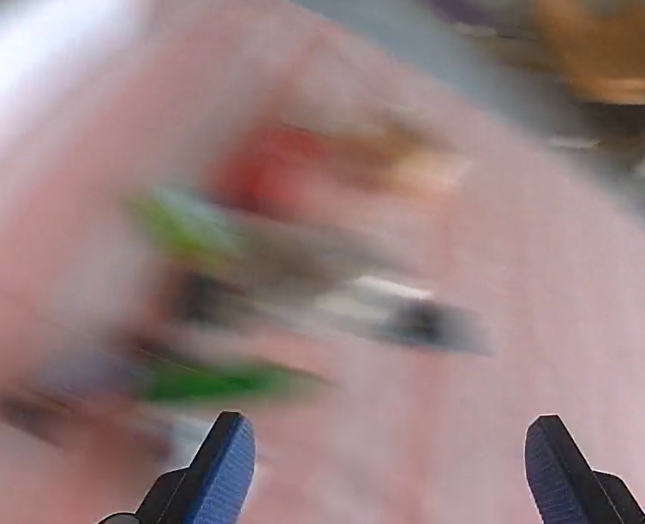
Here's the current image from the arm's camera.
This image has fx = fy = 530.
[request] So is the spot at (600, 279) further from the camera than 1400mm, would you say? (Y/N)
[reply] N
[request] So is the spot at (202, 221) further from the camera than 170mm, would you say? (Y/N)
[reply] Y
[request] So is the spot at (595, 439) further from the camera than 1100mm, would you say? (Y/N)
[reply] N
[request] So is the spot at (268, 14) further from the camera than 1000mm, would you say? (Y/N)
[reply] N
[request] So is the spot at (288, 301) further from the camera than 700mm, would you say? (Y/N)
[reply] N
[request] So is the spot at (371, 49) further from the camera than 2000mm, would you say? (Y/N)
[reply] N
